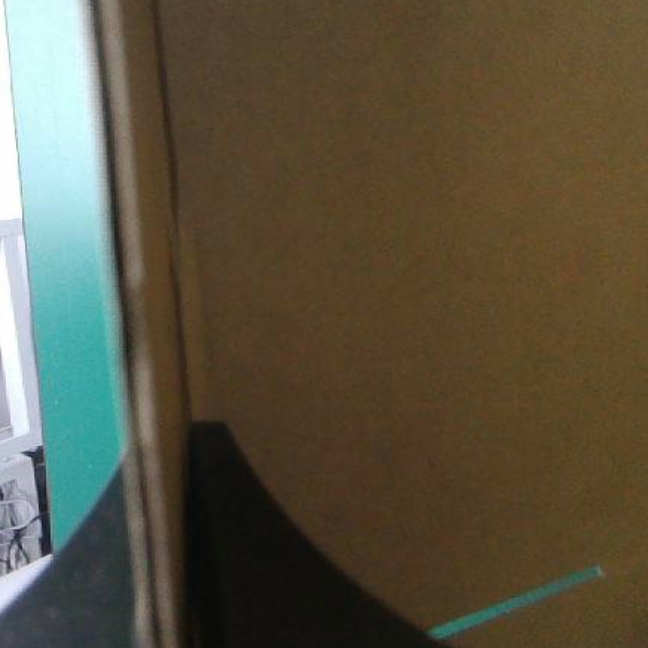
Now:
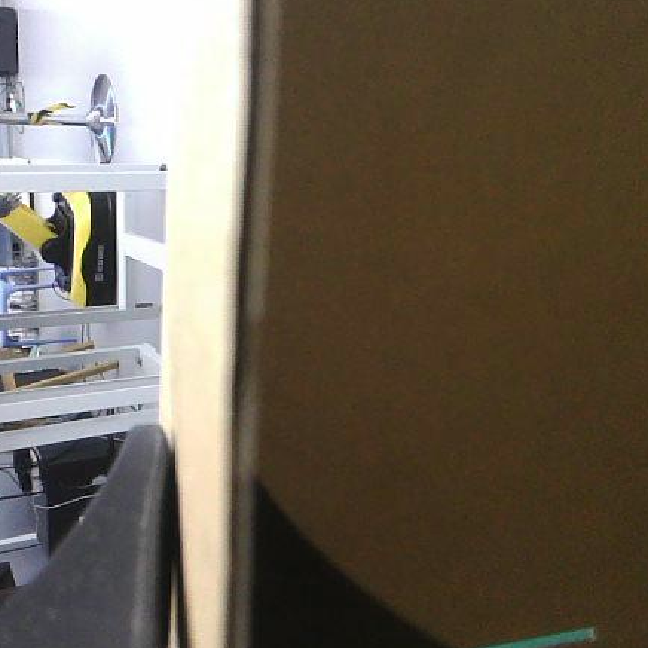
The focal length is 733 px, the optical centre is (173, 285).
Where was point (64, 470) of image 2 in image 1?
out of view
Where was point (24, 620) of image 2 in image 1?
on the gripper
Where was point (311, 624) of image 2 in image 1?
on the gripper
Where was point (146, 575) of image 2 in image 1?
on the gripper
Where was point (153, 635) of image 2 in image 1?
on the gripper
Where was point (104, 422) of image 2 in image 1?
out of view
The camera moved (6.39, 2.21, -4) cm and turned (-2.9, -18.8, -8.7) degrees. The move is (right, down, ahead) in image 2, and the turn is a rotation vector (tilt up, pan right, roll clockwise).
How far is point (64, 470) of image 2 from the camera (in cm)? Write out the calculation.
Same point in image 1: out of view, so can't triangulate
Depth by eye ~ 233.9 cm
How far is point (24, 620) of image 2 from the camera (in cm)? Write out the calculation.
Same point in image 1: it moves with the camera, so can't triangulate
Depth by eye ~ 6.8 cm
